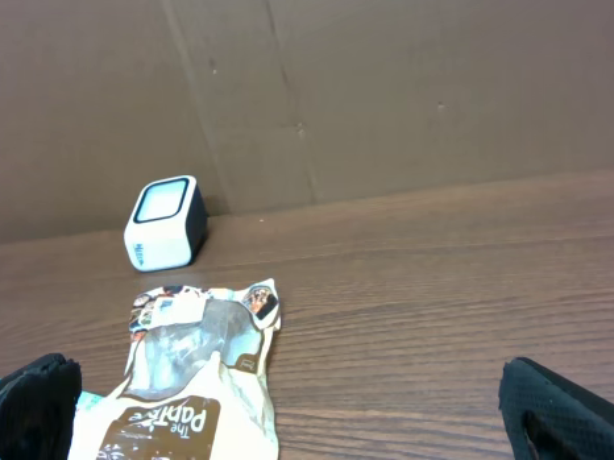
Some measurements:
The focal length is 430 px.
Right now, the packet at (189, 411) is 22.6 centimeters from the gripper tips.
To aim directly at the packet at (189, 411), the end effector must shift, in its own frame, down.
